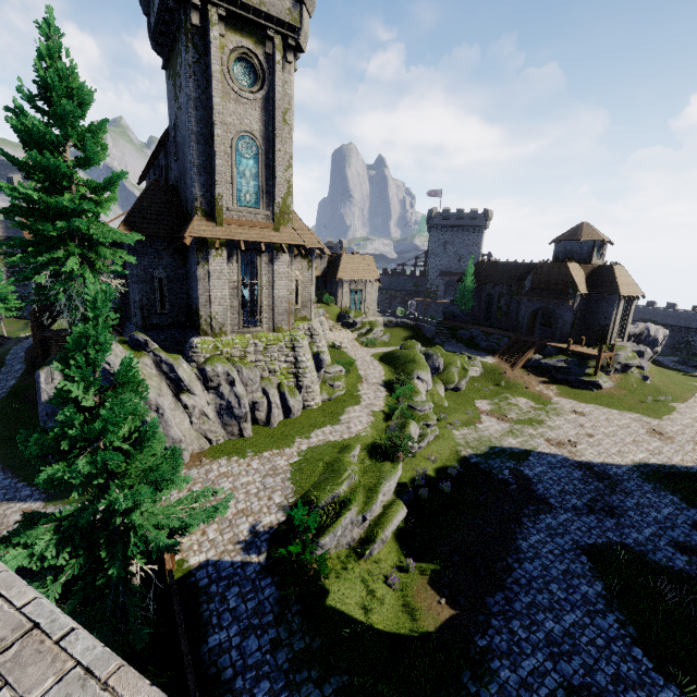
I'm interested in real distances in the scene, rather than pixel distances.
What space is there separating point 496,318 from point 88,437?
166ft

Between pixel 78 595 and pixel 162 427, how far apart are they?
7643 mm

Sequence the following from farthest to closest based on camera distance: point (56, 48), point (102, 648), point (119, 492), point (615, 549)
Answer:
point (615, 549)
point (56, 48)
point (119, 492)
point (102, 648)

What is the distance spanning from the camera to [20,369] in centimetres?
3189

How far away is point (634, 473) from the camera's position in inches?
875

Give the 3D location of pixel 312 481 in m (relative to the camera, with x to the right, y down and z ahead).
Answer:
(-1.70, 6.21, 16.22)

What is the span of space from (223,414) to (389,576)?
37.3 feet

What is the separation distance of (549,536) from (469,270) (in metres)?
40.4

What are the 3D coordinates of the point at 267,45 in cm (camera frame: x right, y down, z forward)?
(-437, -1635, 1878)

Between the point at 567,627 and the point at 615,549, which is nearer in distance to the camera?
the point at 567,627

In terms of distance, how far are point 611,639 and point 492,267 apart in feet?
153

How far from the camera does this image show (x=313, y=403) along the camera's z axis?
23688 mm

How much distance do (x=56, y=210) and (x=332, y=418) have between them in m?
17.3

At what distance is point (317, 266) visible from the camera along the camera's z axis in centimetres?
4691

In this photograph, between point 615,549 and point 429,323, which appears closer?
point 615,549

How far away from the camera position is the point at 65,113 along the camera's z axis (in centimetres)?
1350

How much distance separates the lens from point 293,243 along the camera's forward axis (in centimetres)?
2166

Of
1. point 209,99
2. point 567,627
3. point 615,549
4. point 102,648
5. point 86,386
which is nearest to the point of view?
point 102,648

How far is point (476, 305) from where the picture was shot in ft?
173

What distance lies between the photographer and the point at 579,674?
1104 centimetres

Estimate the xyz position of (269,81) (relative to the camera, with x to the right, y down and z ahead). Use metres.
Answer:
(-4.38, -14.83, 19.33)

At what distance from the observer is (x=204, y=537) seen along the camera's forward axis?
1371 cm

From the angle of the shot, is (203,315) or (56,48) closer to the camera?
(56,48)
